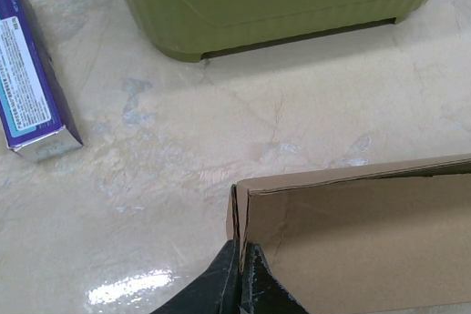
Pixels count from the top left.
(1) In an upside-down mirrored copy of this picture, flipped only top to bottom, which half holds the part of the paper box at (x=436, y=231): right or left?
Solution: right
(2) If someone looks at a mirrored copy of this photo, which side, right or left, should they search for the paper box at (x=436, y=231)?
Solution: left
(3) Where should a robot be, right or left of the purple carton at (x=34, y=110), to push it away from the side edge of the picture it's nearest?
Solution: left
